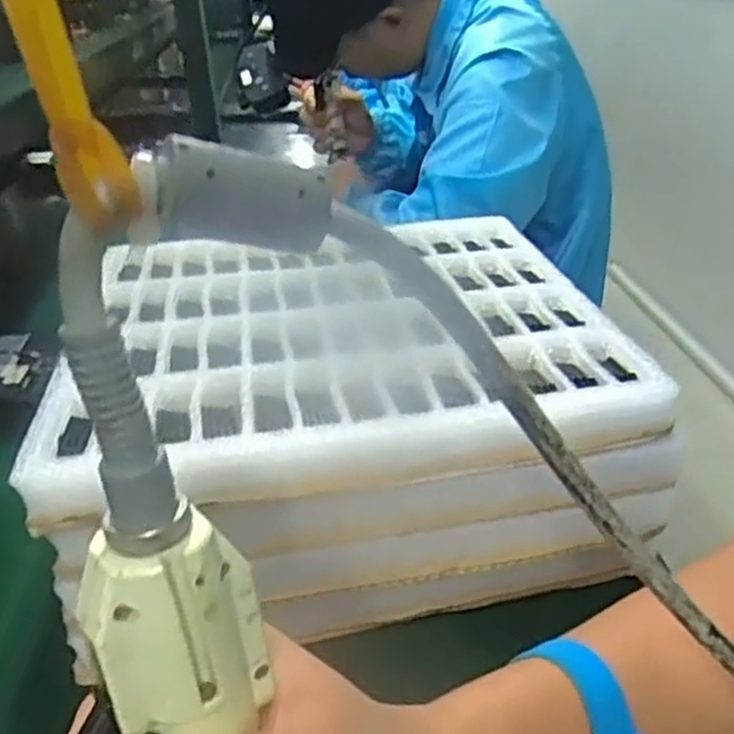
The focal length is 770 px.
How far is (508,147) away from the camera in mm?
810

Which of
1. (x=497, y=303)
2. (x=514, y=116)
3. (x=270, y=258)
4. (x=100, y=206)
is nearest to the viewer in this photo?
(x=100, y=206)

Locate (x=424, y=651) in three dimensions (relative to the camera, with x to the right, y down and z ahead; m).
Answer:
(0.033, 0.159, 0.422)

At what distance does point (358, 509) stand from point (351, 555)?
0.028 metres

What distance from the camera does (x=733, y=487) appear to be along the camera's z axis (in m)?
1.730

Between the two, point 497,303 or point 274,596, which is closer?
point 274,596

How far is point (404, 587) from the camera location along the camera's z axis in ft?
1.399

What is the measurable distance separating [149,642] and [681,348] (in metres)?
1.970

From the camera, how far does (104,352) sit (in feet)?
0.573

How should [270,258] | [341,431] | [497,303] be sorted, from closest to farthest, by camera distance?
[341,431], [497,303], [270,258]

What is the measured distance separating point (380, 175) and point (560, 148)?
1.046 feet

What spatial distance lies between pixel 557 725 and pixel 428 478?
0.148 metres

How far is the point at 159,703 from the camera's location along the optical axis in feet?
0.679

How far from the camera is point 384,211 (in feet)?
2.874

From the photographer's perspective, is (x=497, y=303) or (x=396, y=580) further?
(x=497, y=303)

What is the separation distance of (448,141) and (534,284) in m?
0.341

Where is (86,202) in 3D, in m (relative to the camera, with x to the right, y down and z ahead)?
(-0.055, -0.033, 0.162)

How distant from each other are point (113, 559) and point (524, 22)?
80.8 cm

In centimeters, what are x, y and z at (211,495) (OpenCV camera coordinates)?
(-7.5, 6.3, 38.5)

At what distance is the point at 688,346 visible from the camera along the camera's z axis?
6.452 feet

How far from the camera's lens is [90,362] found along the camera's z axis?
0.175 metres

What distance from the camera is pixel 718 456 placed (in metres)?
1.737

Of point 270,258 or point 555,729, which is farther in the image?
point 270,258
